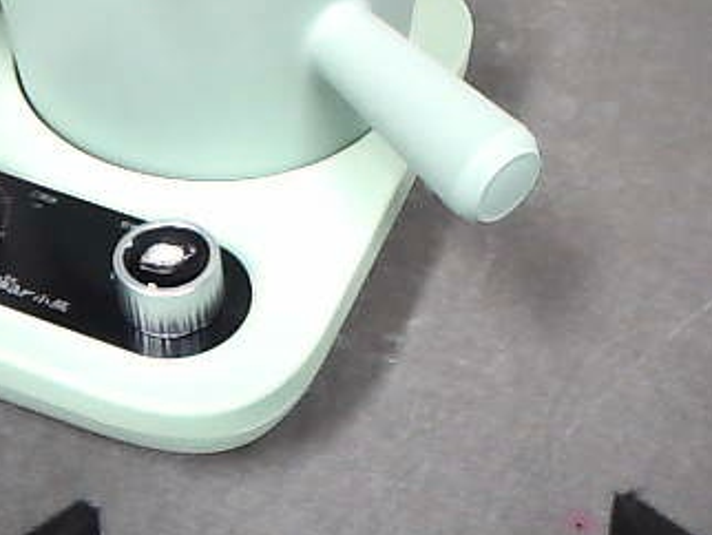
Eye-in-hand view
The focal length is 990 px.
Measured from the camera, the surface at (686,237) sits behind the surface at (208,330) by 119 millimetres.
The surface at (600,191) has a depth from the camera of 447 millimetres.
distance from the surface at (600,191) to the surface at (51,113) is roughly 236 millimetres
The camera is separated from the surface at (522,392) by 372 millimetres.
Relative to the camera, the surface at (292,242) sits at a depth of 341 millimetres.
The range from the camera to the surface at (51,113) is 360 millimetres.
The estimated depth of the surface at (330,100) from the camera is 345 millimetres.
